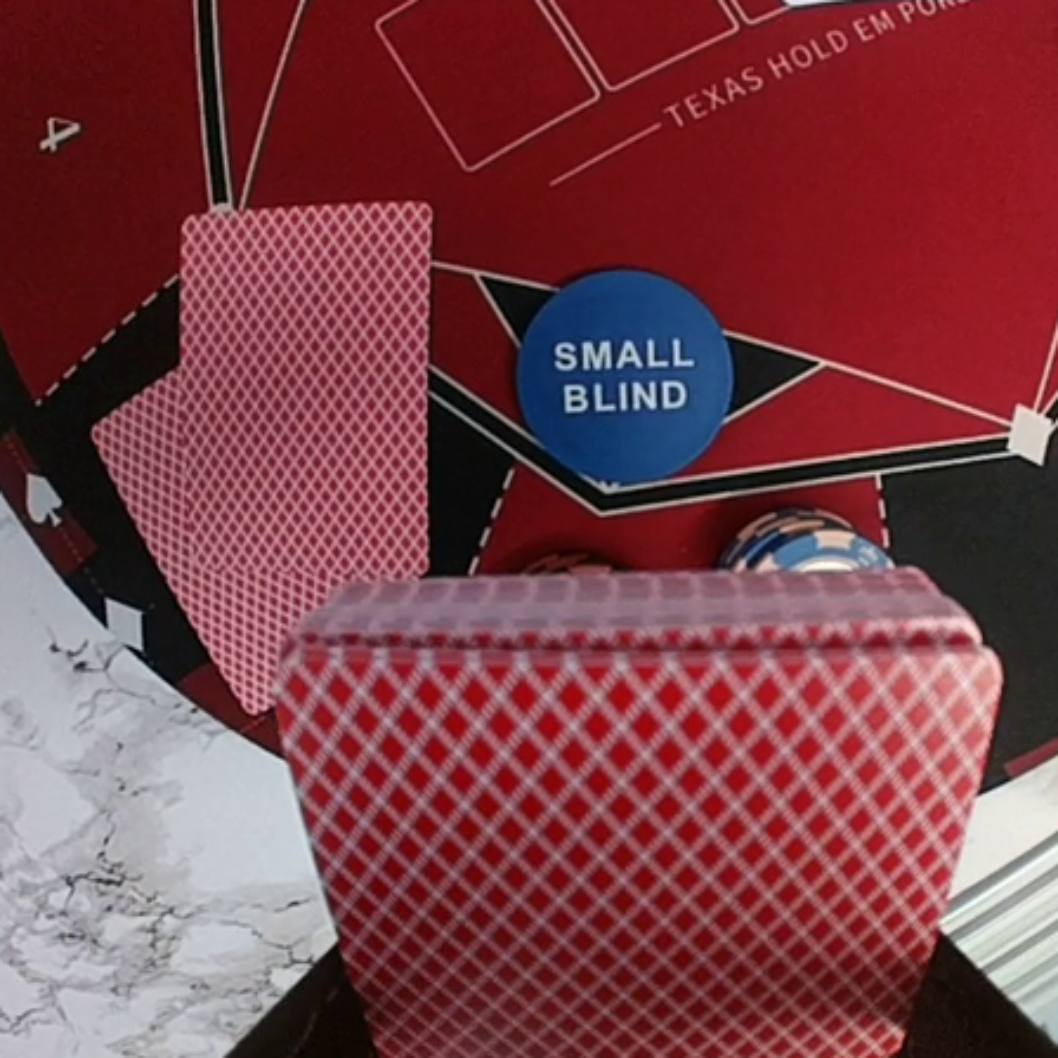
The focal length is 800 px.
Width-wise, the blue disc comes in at 1.9 inches.
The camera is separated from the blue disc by 6.9 inches.
